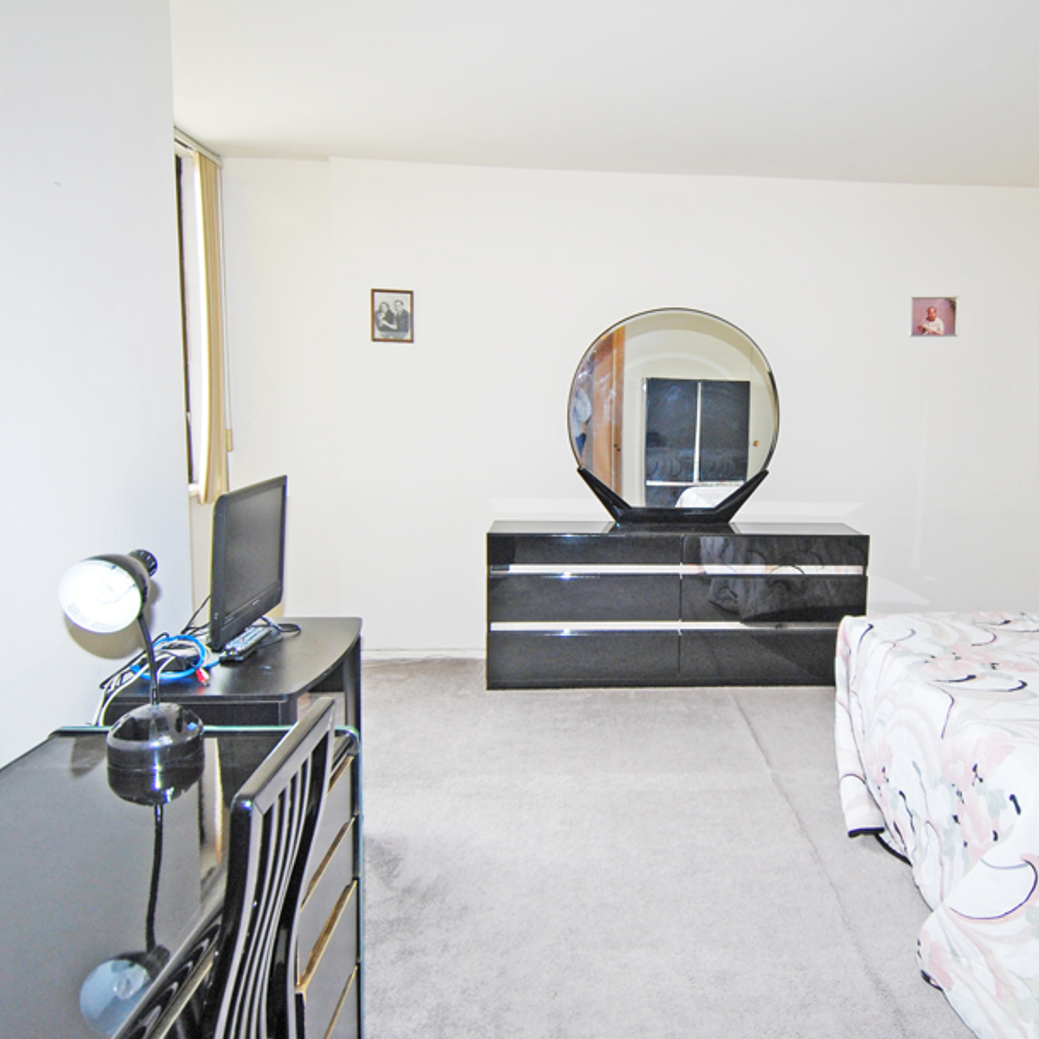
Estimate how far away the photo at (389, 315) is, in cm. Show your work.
Edges: (392, 289), (392, 341)
True size ≈ 26.1 cm
Size in pixels = 341 - 289 = 52 px
Focal length ≈ 910 px
Distance = focal length · true size / size in pixels = 910 · 26.1 / 52 = 456.8 cm
